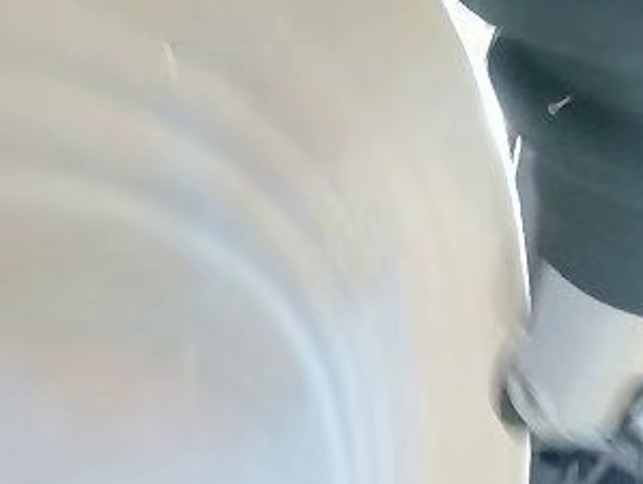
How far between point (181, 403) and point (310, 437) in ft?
0.076

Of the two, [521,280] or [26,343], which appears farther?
[521,280]

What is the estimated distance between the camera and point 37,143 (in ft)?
0.281

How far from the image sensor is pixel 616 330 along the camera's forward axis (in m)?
0.109

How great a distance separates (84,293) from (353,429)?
0.167ft

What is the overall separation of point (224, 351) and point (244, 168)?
2.9 cm

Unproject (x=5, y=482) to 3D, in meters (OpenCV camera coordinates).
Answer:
(-0.042, 0.032, 0.090)

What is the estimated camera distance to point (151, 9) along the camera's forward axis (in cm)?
8.8

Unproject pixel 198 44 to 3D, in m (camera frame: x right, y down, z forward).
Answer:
(-0.017, -0.027, 0.092)

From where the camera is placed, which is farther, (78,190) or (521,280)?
(521,280)

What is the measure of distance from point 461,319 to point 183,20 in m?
0.069

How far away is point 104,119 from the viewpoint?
0.089 metres

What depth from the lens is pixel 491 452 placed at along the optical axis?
128mm

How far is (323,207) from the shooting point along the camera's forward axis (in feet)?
0.352

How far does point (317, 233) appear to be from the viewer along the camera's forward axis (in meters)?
0.108

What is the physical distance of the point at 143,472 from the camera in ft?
0.327

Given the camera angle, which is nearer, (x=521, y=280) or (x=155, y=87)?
(x=155, y=87)

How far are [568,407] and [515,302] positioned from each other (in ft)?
0.069

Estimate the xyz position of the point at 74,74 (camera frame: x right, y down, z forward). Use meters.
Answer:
(-0.031, -0.021, 0.085)

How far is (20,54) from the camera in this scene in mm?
82

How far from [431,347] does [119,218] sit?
5.9cm
